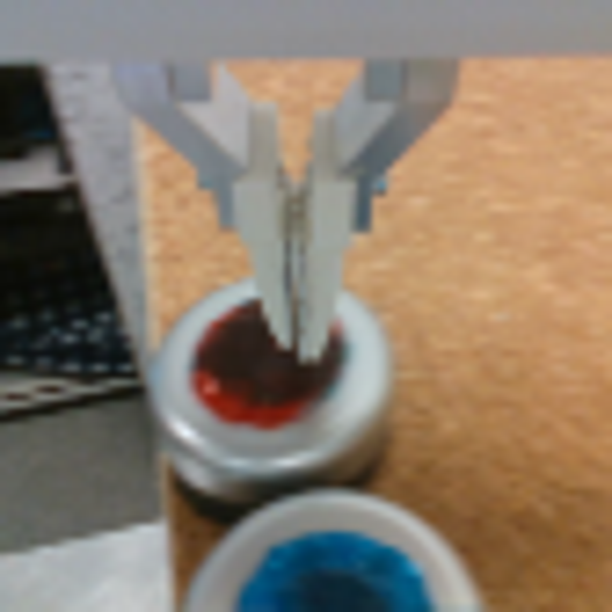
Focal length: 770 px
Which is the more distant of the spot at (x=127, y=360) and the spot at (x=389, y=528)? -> the spot at (x=127, y=360)
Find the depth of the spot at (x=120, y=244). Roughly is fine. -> 115 centimetres
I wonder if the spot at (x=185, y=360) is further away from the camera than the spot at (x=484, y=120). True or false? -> false
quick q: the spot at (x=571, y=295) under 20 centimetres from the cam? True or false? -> false
